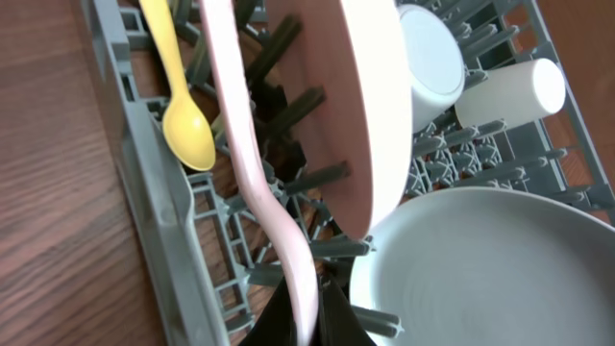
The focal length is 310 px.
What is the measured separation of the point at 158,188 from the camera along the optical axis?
0.449 ft

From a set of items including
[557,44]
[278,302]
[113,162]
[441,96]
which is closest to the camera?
[278,302]

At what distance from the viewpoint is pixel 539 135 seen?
0.417 metres

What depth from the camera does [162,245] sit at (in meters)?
0.133

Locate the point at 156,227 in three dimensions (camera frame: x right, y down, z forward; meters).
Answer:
(-0.066, 0.023, 0.134)

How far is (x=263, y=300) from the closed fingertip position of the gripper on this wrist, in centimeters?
16.9

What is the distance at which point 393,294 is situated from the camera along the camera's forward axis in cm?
23.3

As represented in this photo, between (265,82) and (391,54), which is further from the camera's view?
(265,82)

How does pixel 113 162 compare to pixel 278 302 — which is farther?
pixel 113 162

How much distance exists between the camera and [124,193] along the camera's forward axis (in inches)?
8.66

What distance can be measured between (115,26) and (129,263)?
148mm

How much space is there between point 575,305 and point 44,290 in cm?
31.5

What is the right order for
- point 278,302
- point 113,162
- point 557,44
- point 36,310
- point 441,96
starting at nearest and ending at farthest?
point 278,302
point 36,310
point 113,162
point 441,96
point 557,44

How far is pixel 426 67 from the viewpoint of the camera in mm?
265

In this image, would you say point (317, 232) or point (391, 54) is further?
point (317, 232)

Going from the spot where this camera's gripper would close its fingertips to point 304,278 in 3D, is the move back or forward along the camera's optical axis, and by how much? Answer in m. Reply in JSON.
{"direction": "back", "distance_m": 0.018}

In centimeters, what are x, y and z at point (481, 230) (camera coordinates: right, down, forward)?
(11.1, 3.6, 19.8)

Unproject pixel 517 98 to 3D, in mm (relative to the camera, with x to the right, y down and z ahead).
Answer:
(210, -76, 310)

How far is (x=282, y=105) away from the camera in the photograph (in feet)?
0.906

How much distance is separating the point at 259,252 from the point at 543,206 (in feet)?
0.626

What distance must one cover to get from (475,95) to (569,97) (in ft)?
0.480

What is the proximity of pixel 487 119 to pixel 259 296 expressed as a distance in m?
0.296

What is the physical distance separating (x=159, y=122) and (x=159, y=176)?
0.104 metres

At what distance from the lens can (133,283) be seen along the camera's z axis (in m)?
0.210

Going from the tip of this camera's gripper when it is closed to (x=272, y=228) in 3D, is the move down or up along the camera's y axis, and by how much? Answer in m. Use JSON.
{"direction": "up", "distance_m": 0.020}

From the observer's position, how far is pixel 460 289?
21.1 cm

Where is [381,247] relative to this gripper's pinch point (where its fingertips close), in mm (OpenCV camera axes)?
(55, 21, 136)
